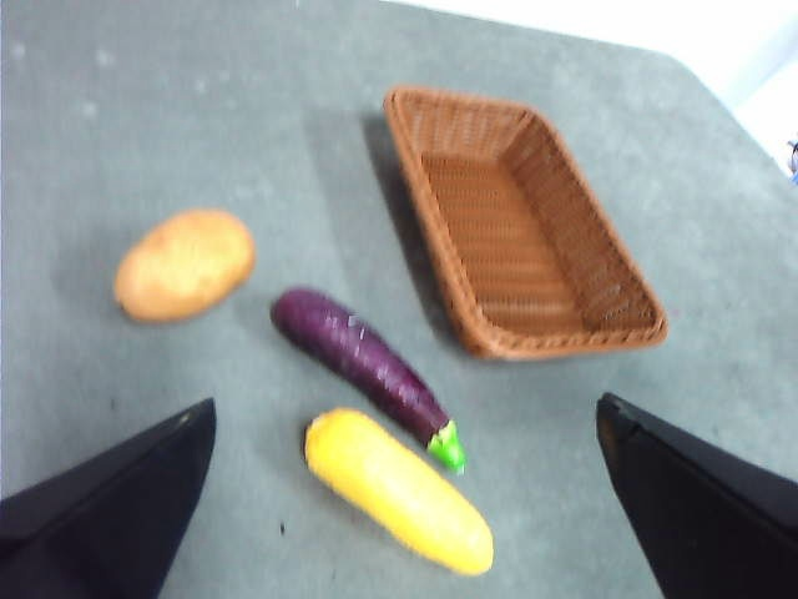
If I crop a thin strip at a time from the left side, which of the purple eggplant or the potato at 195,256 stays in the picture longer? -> the purple eggplant
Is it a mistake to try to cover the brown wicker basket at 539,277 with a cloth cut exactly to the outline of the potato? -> yes
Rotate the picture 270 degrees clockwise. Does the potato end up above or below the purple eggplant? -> below
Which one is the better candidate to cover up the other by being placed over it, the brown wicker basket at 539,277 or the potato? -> the brown wicker basket
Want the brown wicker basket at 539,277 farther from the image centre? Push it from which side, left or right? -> left
